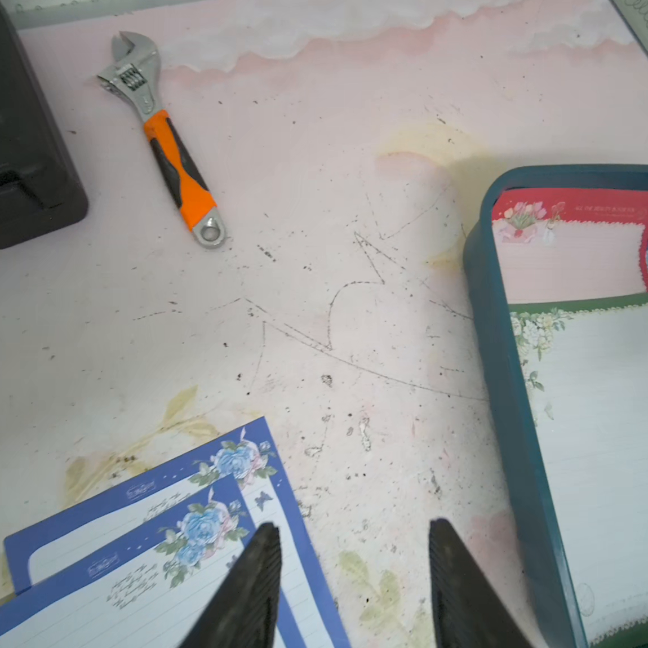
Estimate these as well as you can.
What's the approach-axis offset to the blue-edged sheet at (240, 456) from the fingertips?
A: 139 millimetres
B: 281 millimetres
A
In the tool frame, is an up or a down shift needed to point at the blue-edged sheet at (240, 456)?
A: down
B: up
A
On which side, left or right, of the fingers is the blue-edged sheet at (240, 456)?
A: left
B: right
A
